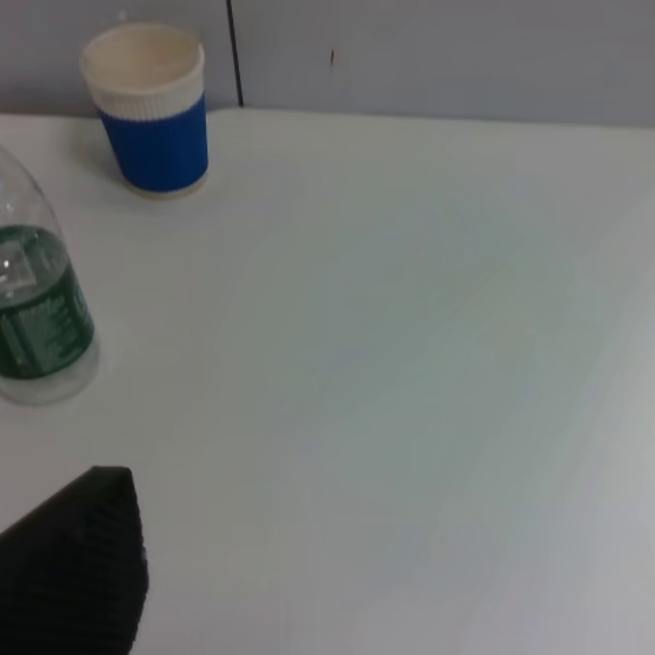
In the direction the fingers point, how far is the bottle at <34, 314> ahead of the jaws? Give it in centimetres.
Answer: 26.6 centimetres in the pointing direction.
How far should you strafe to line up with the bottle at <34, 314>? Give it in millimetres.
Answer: Estimate: 187 millimetres left.
